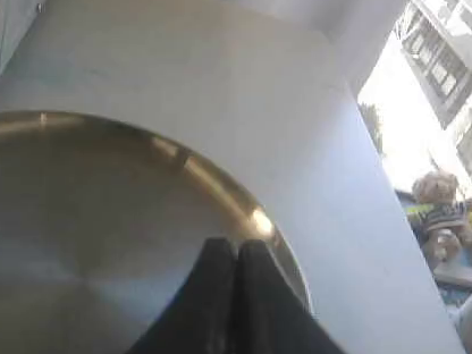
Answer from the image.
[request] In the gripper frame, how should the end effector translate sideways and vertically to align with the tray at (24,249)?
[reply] Left: 11.6 cm, down: 9.7 cm
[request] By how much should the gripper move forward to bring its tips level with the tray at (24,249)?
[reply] About 17.2 cm
